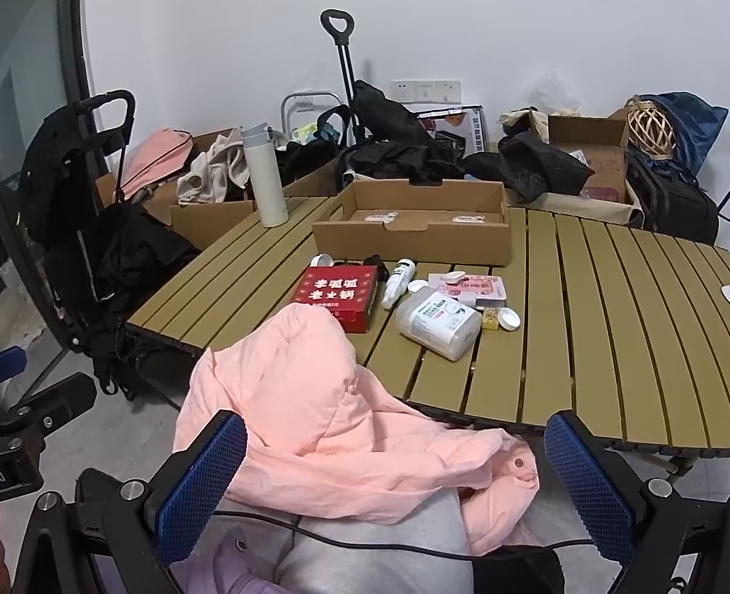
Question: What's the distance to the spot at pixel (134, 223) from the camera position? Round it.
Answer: 0.90 m.

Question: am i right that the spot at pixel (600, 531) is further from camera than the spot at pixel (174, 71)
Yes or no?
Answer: No.

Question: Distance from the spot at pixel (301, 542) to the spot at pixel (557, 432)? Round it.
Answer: 0.25 m.

